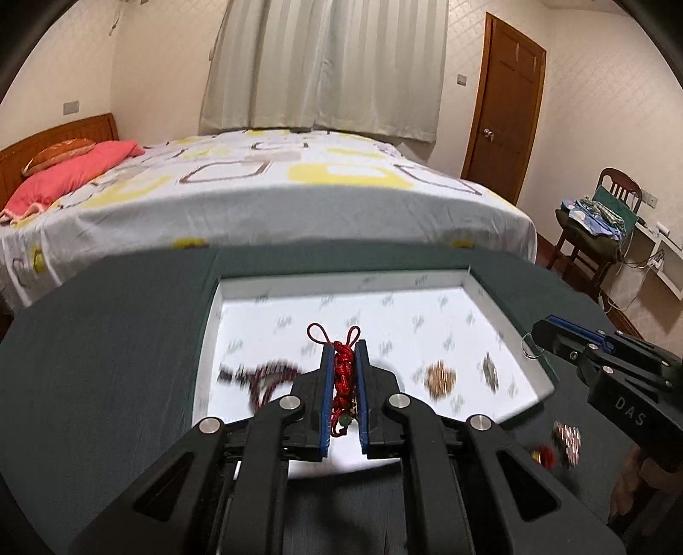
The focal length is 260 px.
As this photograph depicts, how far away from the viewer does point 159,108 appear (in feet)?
3.897

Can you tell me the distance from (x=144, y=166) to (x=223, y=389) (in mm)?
986

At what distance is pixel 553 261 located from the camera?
1325 millimetres

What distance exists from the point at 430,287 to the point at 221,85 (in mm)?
1811

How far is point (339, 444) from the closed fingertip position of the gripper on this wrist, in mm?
97

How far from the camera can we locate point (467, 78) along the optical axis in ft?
4.632

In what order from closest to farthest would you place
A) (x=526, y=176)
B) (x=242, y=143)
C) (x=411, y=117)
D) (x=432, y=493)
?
(x=432, y=493) → (x=242, y=143) → (x=411, y=117) → (x=526, y=176)

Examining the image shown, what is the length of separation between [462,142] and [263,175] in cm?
195.9

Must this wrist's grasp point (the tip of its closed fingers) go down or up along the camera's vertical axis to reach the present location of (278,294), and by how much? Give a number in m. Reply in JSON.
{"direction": "up", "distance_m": 0.025}

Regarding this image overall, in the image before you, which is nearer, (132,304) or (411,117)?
(132,304)

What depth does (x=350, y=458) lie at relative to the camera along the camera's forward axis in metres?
0.165

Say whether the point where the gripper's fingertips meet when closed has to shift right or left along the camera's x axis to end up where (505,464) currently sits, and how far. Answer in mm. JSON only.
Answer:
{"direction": "right", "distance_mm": 41}

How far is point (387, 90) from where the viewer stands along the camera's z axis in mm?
1398

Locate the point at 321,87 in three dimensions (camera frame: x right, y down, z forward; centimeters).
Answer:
(-15.4, -131.3, 136.5)

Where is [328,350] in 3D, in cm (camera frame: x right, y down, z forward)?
(-0.7, 2.8, 11.0)

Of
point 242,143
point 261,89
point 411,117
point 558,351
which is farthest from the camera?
point 411,117

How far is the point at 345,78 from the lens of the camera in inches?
51.72

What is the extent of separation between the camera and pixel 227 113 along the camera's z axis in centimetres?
133.1

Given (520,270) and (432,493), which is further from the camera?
(520,270)

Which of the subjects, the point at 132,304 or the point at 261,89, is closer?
the point at 132,304

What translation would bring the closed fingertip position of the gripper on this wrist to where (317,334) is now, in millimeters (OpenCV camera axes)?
(-27, 15, 133)

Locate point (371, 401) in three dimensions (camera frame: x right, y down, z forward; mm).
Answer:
(9, 37, 77)

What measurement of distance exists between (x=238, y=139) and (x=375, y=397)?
145.8 centimetres

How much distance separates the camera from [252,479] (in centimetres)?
4.2

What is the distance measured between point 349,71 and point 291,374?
1823 millimetres

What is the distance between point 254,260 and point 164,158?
86.5 cm

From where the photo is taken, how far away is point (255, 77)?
1.212 meters
